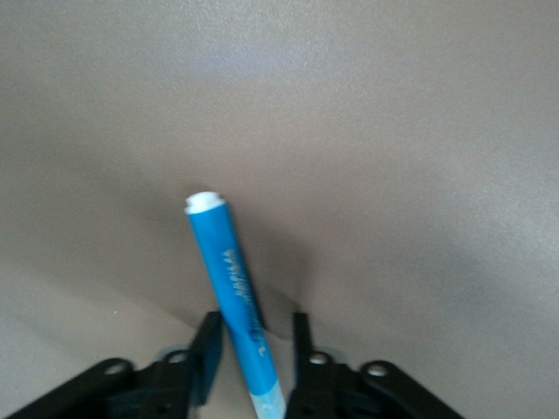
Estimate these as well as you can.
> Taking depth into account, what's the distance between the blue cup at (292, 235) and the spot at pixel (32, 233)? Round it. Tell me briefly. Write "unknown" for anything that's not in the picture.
unknown
